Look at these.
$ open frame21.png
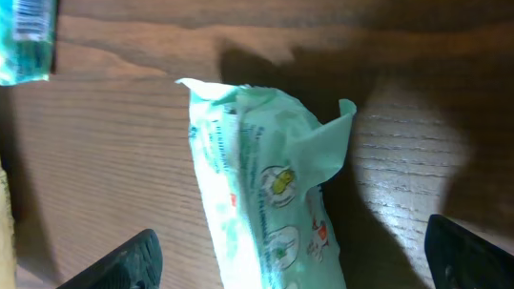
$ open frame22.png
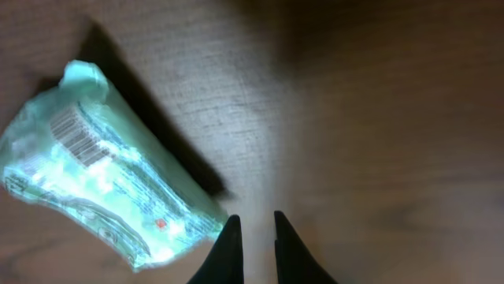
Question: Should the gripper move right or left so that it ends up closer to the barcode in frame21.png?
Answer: Left.

